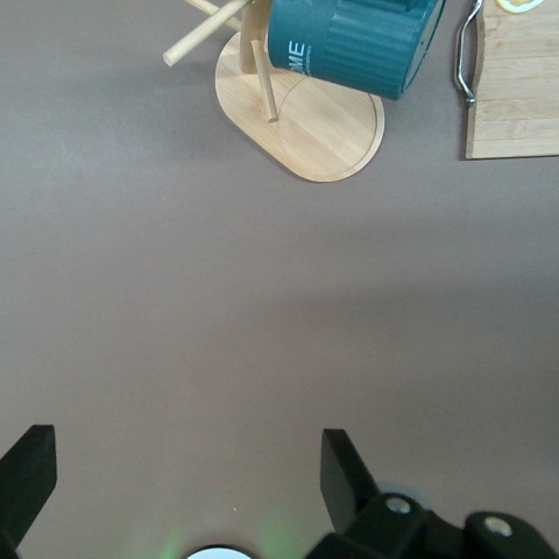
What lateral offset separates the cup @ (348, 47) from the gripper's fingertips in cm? Right: 9.4 centimetres.
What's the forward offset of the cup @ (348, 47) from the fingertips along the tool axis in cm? 14.3 centimetres.
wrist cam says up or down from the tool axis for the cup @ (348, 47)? Up.
